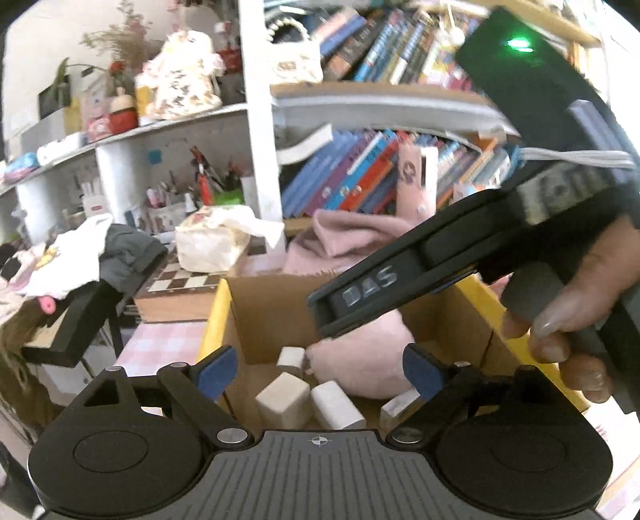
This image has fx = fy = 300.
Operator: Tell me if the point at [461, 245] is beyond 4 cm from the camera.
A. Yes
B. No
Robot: A
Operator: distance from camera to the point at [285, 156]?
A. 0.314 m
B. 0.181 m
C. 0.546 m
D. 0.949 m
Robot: C
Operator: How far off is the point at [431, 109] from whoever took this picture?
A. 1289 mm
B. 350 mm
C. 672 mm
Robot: C
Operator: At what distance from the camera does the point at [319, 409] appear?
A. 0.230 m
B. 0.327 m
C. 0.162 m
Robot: A
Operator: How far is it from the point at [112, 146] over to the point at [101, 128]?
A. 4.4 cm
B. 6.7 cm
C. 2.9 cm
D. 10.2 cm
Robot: B
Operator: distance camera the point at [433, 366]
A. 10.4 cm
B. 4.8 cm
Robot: A
